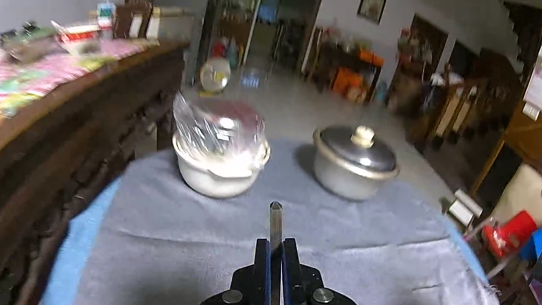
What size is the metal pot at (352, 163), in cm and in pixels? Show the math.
Physical size ≈ 16.1 cm
Opposite edges: (355, 129), (356, 200)
Size in pixels = √((356 - 355)² + (200 - 129)²) = 71 px
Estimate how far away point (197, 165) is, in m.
0.404
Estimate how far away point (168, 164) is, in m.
0.511
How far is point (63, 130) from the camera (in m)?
0.258
